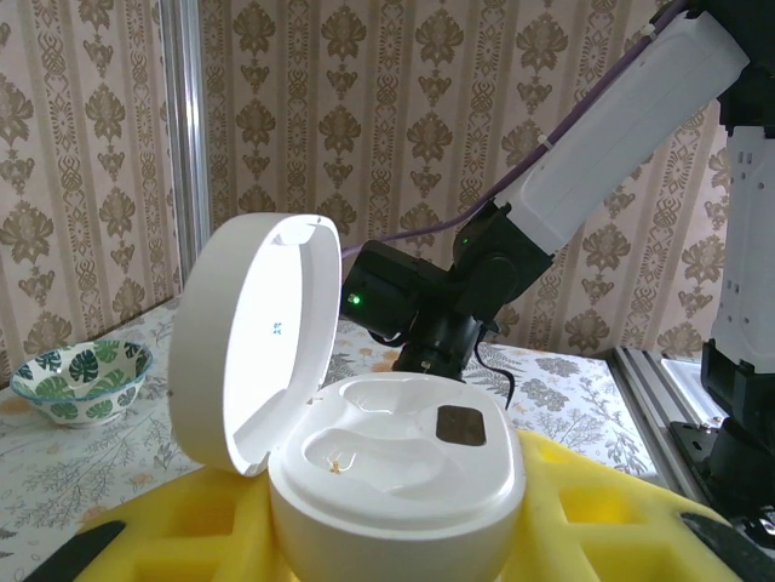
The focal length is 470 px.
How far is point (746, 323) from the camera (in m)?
0.380
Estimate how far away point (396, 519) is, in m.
0.057
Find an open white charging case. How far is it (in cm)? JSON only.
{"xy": [400, 466], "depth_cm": 6.9}
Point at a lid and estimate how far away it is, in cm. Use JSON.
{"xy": [256, 341], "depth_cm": 8.2}
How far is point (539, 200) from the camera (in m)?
0.352
